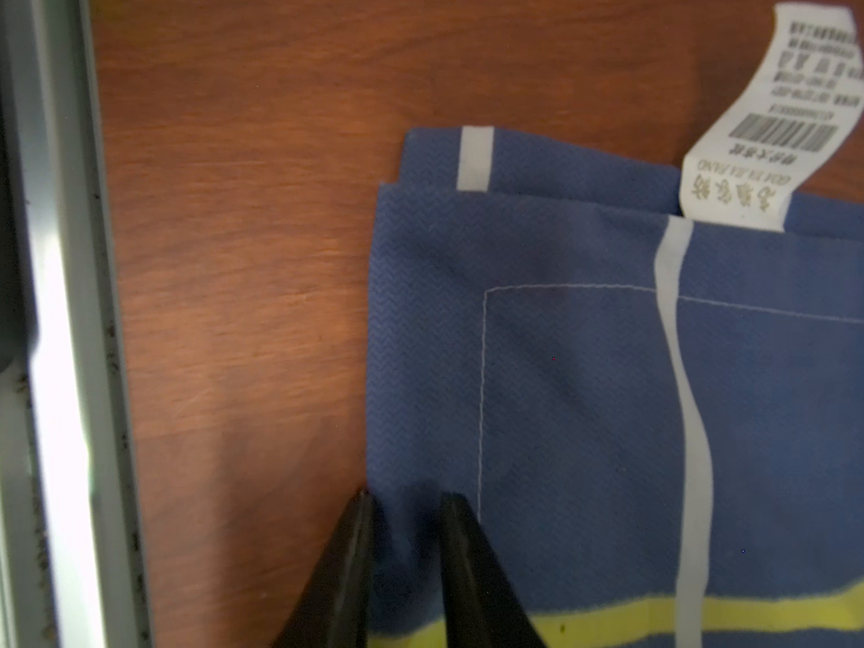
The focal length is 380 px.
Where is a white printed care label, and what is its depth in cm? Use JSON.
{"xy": [780, 131], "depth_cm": 9.7}
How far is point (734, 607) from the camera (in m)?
0.107
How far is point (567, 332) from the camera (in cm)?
10.0
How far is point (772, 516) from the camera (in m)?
0.109
